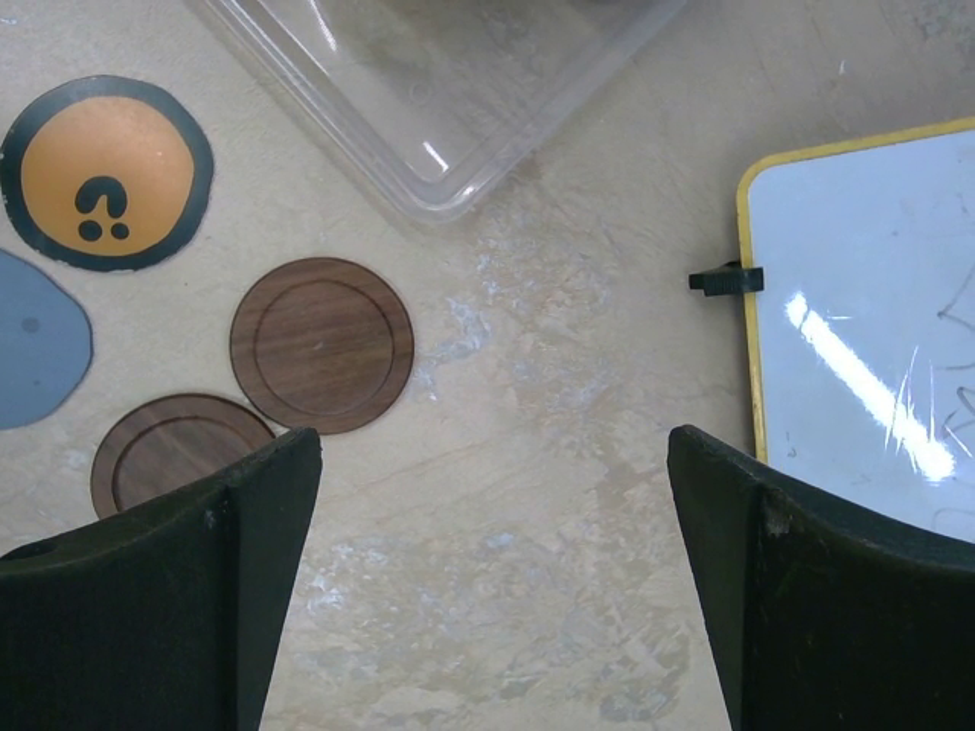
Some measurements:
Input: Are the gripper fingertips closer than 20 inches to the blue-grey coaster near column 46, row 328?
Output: yes
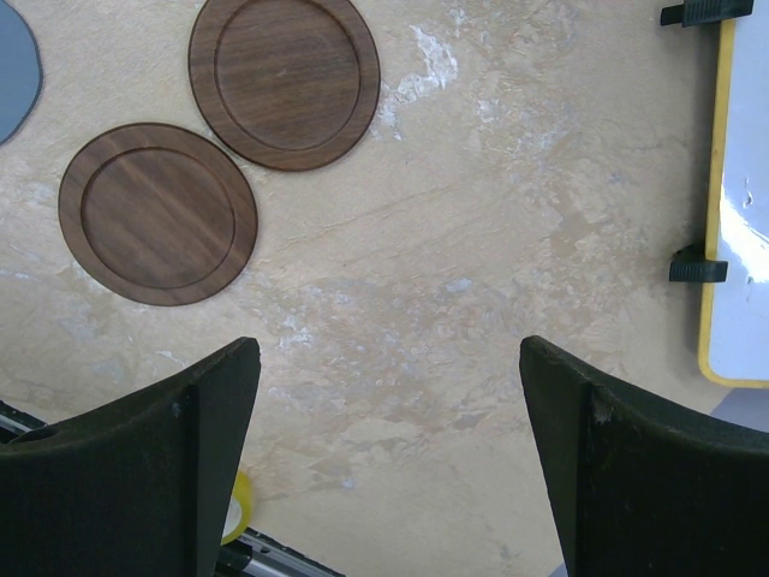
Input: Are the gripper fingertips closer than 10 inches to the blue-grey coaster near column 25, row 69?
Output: yes
